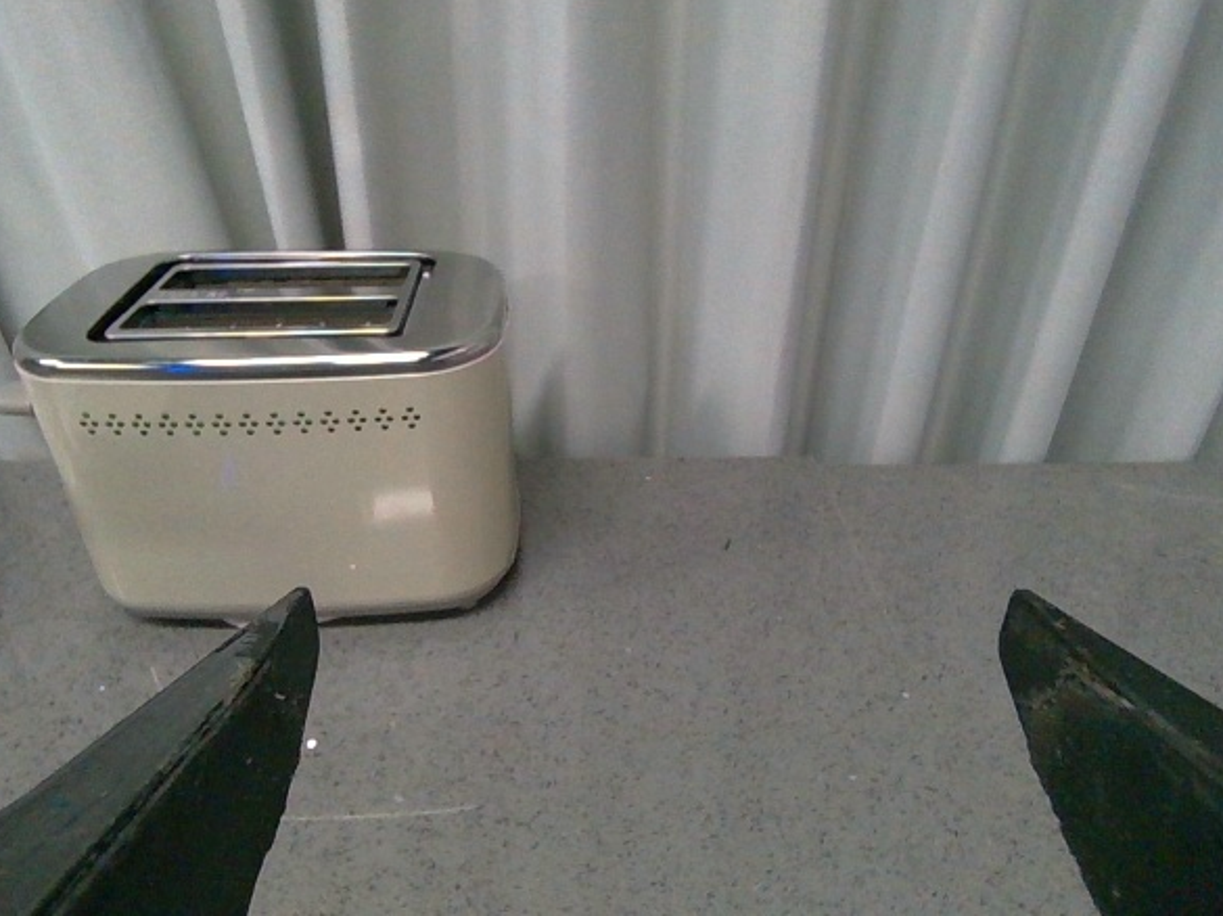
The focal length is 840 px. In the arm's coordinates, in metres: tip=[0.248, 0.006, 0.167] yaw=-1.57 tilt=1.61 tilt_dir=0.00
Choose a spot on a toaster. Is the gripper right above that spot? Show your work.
Toaster: at (281, 438)
Spot straight below the gripper: below the image
Gap right in the image ≈ -0.160 m
Gap up in the image ≈ 0.289 m
Image right, in the arm's axes = (cos(yaw), sin(yaw)) = (cos(-1.57), sin(-1.57)) = (0.001, -1.000)
Image up, in the arm's axes = (-sin(yaw), cos(yaw)) = (1.000, 0.001)
Move = gap right * image right + gap up * image up = -0.160 * (0.001, -1.000) + 0.289 * (1.000, 0.001) = (0.289, 0.160) m
Goal = tip + move = (0.248, 0.006) + (0.289, 0.160) = (0.537, 0.166) m
Length of the move = sqrt(0.289^2 + 0.160^2) = 0.330 m
Lined up (within 0.02 m)? 0.330 >= 0.02, so no
